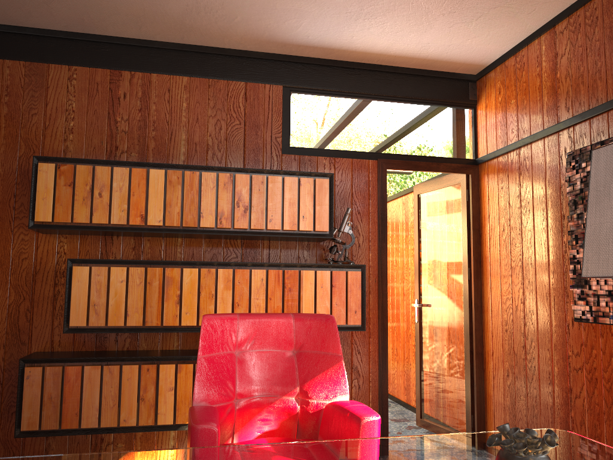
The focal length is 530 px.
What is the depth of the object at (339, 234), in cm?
324.3
